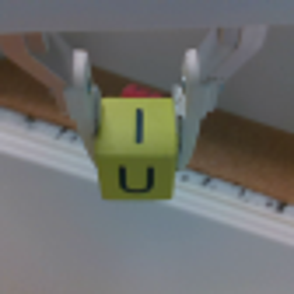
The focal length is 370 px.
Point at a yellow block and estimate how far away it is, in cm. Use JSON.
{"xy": [134, 148], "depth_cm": 16.9}
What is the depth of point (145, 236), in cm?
26.0
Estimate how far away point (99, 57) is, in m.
0.549
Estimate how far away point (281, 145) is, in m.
0.486
